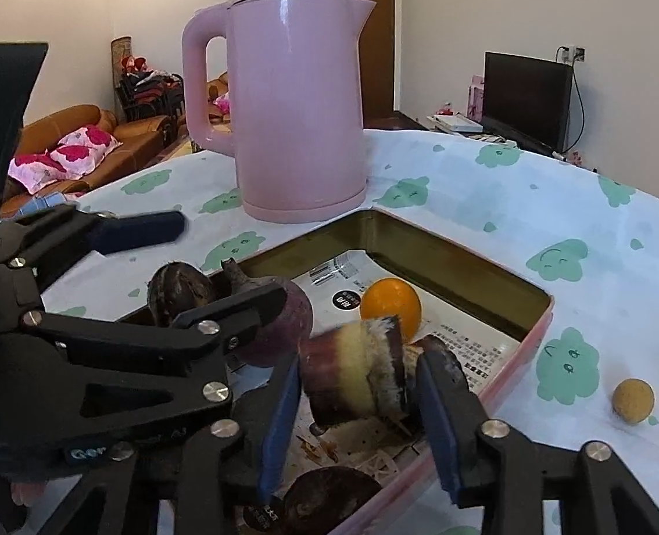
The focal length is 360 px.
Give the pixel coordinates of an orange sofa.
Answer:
(61,126)

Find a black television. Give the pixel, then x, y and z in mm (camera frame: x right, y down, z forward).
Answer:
(526, 100), at (1008, -878, 1499)

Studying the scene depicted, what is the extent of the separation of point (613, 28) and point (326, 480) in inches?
71.24

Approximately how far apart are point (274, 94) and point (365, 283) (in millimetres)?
182

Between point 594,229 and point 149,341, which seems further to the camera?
point 594,229

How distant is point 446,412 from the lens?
81 millimetres

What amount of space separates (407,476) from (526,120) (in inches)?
76.55

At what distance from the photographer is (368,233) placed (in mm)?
265

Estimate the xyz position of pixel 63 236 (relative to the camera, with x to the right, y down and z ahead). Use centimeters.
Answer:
(-11.7, -1.4, 12.3)

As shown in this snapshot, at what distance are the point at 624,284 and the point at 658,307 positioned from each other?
0.04m

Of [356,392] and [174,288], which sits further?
[174,288]

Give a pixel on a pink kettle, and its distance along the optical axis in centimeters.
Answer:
[293, 100], 28.7 centimeters

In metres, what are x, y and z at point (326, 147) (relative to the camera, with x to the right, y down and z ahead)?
(-0.004, -0.109, 0.314)

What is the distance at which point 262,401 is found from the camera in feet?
0.30

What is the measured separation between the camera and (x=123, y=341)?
0.09 m

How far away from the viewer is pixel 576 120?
4.262 ft

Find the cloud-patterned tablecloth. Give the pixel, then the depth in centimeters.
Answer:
(643, 240), 23.2 centimeters

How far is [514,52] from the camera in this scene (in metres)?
1.66

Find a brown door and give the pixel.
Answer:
(369, 37)

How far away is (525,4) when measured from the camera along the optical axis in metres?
1.41

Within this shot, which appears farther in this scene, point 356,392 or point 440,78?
point 440,78

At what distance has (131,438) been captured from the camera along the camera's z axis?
7.0 centimetres
